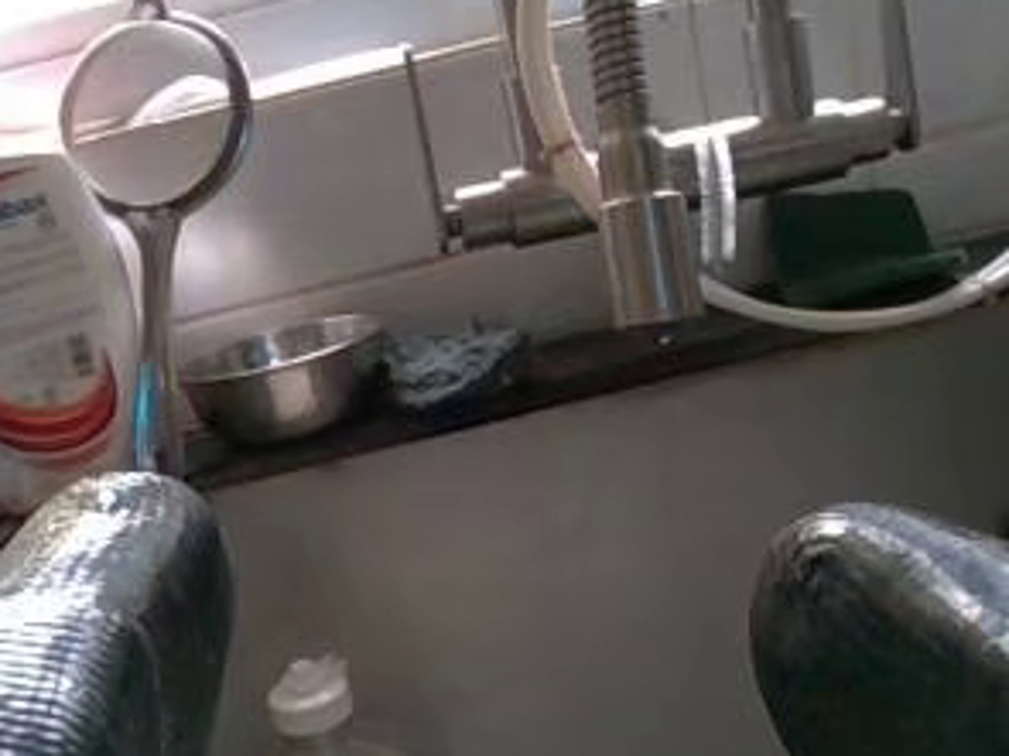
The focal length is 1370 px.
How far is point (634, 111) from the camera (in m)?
0.342
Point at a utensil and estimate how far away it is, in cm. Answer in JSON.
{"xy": [282, 384], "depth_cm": 52.0}
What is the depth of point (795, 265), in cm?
56.2
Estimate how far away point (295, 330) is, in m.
0.555
